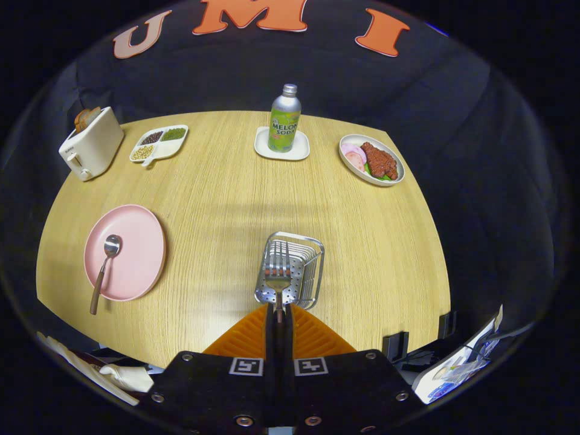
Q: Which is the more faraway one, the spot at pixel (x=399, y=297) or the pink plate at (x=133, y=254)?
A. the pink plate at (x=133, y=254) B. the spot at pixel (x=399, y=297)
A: B. the spot at pixel (x=399, y=297)
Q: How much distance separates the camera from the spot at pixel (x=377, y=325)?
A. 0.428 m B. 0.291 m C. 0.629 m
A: B. 0.291 m
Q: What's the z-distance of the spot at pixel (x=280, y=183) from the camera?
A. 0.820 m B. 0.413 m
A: B. 0.413 m
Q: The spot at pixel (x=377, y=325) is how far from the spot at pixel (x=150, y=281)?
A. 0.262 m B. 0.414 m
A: B. 0.414 m
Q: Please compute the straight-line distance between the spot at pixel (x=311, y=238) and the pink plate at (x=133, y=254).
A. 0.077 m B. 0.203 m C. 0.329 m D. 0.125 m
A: C. 0.329 m
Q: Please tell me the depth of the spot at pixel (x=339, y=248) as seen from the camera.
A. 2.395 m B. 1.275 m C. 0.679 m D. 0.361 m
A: D. 0.361 m
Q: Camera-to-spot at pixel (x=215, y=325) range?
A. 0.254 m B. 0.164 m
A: A. 0.254 m
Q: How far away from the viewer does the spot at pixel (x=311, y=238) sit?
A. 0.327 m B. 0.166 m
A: A. 0.327 m
